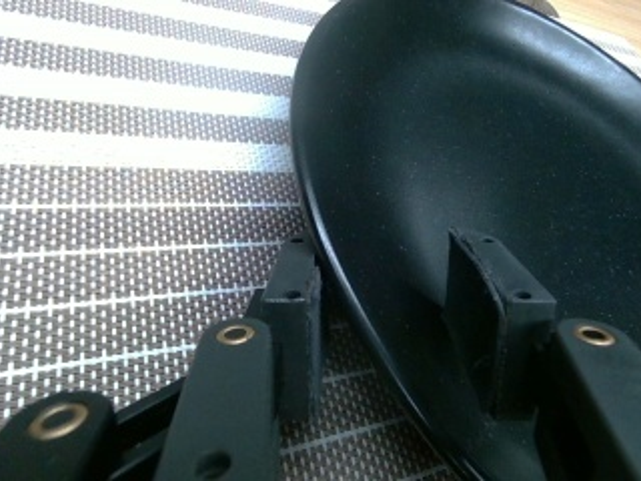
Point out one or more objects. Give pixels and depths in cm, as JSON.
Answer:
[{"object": "plate", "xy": [539, 171], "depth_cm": 16.9}]

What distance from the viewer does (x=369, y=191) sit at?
11.3 cm

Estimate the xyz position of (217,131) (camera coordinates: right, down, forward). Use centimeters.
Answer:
(-3.0, -3.3, 13.2)

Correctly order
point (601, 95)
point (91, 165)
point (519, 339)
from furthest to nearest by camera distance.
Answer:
point (601, 95) → point (91, 165) → point (519, 339)

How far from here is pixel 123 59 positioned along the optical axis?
13.5 centimetres

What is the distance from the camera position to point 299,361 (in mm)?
72

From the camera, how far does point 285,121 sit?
14.3 centimetres

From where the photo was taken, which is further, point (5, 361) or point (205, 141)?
point (205, 141)

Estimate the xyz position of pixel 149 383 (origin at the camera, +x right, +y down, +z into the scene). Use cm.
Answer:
(-3.5, 2.9, 9.0)

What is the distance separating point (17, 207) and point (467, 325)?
0.333ft

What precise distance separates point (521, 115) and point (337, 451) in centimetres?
15.5

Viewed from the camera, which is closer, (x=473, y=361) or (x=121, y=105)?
(x=473, y=361)

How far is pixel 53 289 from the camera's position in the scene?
0.094 meters

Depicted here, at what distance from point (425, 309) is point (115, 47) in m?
0.122

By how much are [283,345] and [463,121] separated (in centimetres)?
12.9

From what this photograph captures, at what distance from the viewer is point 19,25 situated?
130 millimetres

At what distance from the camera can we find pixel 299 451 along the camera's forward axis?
0.288 feet

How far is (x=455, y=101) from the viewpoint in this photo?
168 mm
